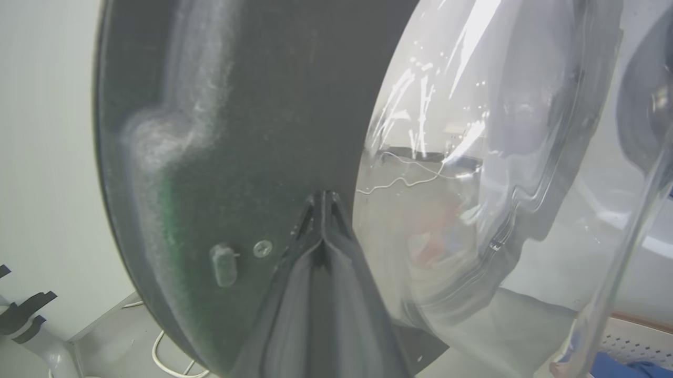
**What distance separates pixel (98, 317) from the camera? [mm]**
Approx. 589 millimeters

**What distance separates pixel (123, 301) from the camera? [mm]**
Approx. 624 millimeters

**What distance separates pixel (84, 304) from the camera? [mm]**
Approx. 554 millimeters

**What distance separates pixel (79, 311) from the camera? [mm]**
Approx. 547 millimeters

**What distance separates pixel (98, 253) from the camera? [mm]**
Approx. 559 millimeters

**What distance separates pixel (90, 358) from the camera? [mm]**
Approx. 559 millimeters

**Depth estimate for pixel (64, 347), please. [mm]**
Approx. 514 millimeters

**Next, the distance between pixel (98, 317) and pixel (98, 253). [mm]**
Approx. 172 millimeters

